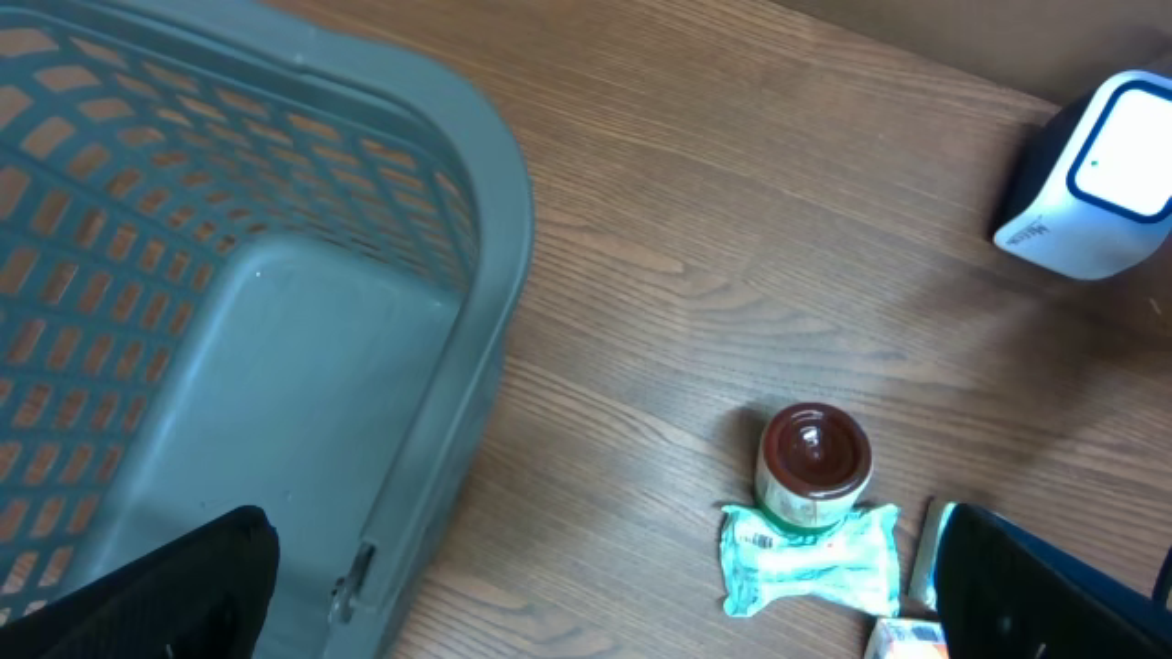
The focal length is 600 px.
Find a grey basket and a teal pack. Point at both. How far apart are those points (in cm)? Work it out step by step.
Grey basket: pixel (266, 207), depth ≈ 40.5 cm
Teal pack: pixel (835, 564), depth ≈ 40.9 cm
Gap in the image plane ≈ 46.2 cm
Depth gap = 40.9 - 40.5 = 0.4 cm
Distance = sqrt(gap in the image plane^2 + depth gap^2) = sqrt(46.2^2 + 0.4^2) = 46.2 cm
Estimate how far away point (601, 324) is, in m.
0.47
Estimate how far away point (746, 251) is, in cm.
48.1
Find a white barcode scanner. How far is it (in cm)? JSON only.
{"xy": [1088, 202], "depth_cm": 41.6}
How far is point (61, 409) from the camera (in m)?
0.36
